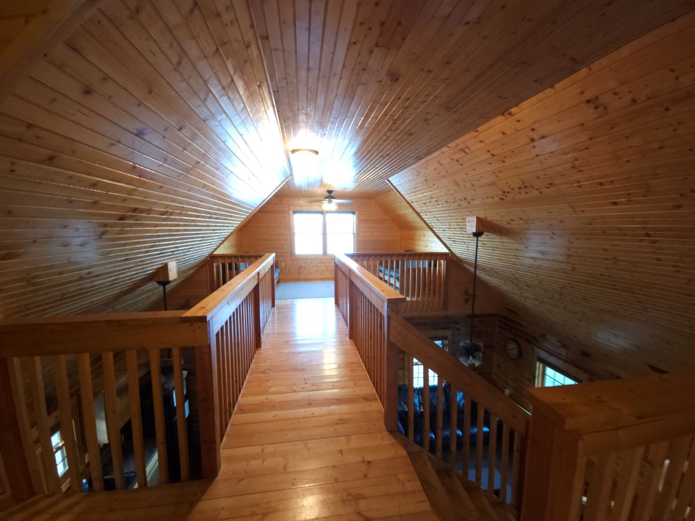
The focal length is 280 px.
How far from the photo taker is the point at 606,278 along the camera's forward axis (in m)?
2.88

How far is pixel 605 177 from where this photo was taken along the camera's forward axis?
1.98 m

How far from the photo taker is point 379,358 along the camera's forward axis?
7.02ft

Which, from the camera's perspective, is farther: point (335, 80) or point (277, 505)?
point (335, 80)

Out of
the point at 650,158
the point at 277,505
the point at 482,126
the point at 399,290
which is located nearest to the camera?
the point at 277,505

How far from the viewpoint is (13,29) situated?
2.12 ft

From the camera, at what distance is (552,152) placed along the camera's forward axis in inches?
82.5

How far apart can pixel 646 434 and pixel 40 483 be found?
251cm

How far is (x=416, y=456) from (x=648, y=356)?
3.55 m

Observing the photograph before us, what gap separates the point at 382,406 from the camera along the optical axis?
2.09 meters

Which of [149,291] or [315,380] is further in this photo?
[149,291]

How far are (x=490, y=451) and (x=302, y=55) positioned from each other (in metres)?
2.70

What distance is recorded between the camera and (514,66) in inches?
59.9

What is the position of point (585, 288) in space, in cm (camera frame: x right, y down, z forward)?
(274, 32, 324)

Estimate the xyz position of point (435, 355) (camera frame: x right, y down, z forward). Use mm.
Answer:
(508, 549, 1630)

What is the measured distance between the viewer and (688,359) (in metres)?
2.93

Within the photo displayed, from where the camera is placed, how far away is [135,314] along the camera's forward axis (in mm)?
1367

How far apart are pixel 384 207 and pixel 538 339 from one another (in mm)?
4529

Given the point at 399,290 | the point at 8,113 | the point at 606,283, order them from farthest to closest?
1. the point at 399,290
2. the point at 606,283
3. the point at 8,113

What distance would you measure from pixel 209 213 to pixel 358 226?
4934mm

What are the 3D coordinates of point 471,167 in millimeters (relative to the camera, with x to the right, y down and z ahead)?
(1275, -960, 2887)

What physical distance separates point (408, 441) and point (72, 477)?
1.84m

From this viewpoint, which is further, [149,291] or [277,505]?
[149,291]
